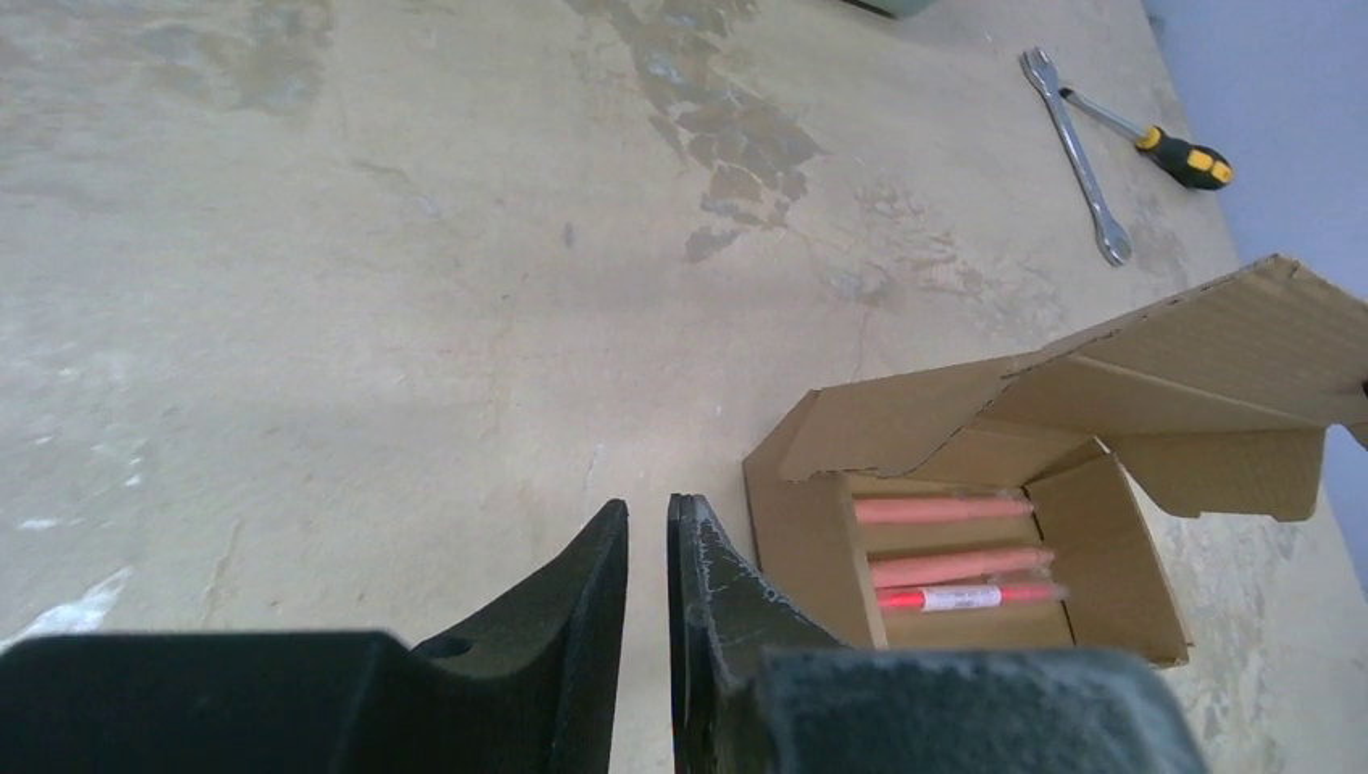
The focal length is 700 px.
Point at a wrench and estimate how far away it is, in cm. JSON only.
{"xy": [1038, 68], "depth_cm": 50.5}
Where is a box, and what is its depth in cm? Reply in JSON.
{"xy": [1189, 395], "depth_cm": 21.4}
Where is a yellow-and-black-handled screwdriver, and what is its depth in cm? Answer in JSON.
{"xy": [1194, 165], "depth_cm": 56.2}
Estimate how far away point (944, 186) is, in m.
0.410
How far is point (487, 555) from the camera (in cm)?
22.4
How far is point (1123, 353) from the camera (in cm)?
17.3
